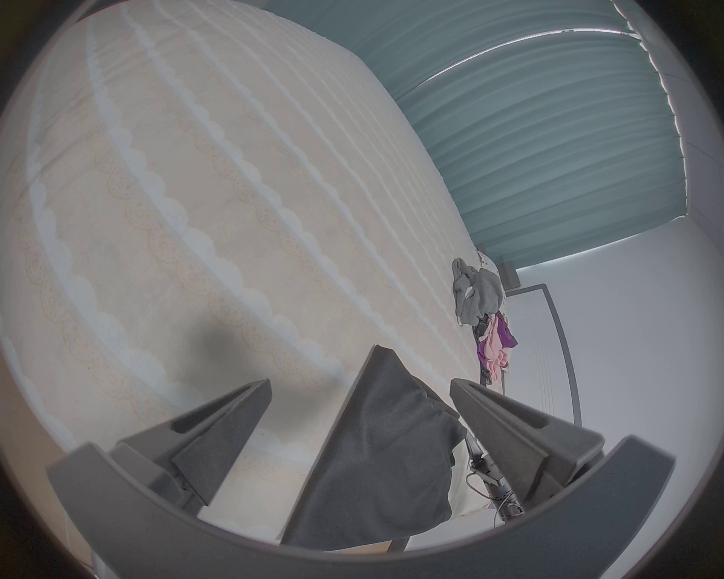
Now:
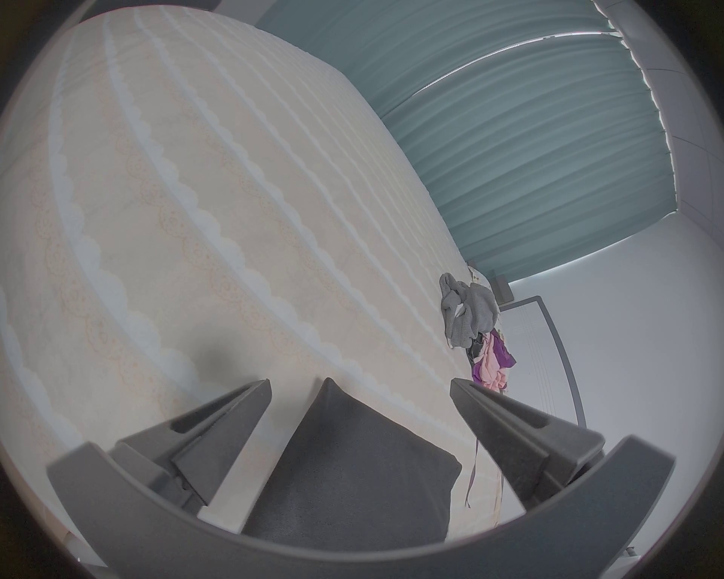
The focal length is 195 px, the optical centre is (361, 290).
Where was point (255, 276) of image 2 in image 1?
[329, 261]
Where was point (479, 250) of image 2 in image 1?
[489, 236]
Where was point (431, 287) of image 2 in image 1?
[444, 272]
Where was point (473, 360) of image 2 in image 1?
[478, 338]
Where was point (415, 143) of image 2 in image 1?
[429, 128]
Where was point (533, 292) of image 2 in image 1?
[539, 280]
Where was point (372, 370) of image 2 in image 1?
[404, 335]
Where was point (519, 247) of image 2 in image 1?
[528, 235]
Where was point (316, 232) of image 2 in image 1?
[363, 225]
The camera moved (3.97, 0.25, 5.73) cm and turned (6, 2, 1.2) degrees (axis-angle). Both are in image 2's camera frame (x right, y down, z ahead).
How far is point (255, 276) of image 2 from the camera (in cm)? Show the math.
Same point in image 1: (329, 261)
Lens distortion: too large to triangulate
Estimated depth ≈ 13.4 cm
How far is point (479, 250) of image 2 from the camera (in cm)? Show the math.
Same point in image 1: (489, 236)
Lens distortion: too large to triangulate
Estimated depth ≈ 146.3 cm
